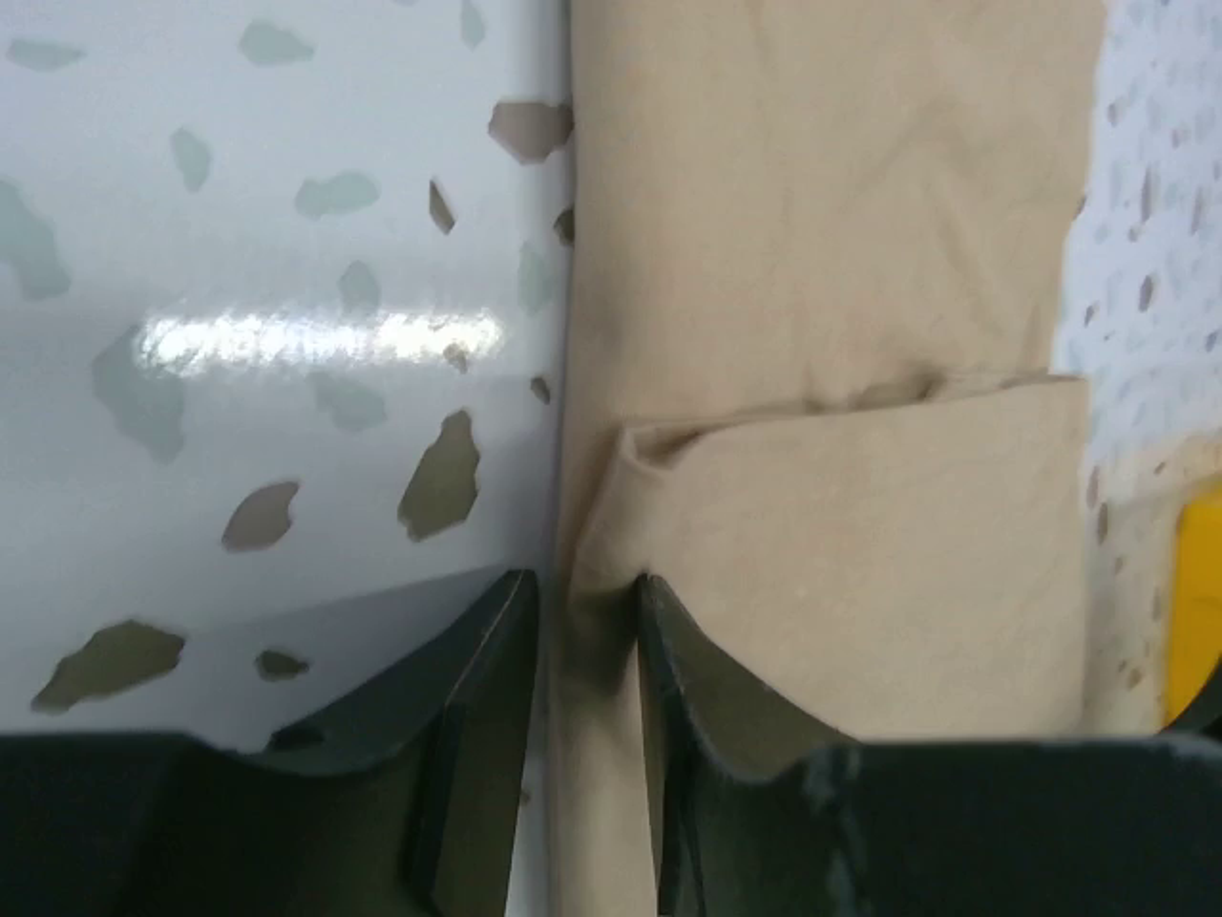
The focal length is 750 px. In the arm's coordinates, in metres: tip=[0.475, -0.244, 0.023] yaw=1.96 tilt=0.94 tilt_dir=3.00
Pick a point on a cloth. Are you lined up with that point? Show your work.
Cloth: pixel (829, 191)
Going straight down, the gripper lands at: (577, 585)
Error right in the image ≈ 0.077 m
Error up in the image ≈ 0.091 m
Image right, in the arm's axes = (cos(yaw), sin(yaw)) = (cos(1.96), sin(1.96)) = (-0.379, 0.925)
Image up, in the arm's axes = (-sin(yaw), cos(yaw)) = (-0.925, -0.379)
Move = error right × image right + error up × image up = 0.077 × (-0.379, 0.925) + 0.091 × (-0.925, -0.379) = (-0.113, 0.037) m
Goal = tip + move = (0.475, -0.244) + (-0.113, 0.037) = (0.362, -0.207) m
Distance to move = √((-0.113)² + 0.037²) = 0.119 m
Lined up (within 0.02 m)? 0.119 ≥ 0.02, so no
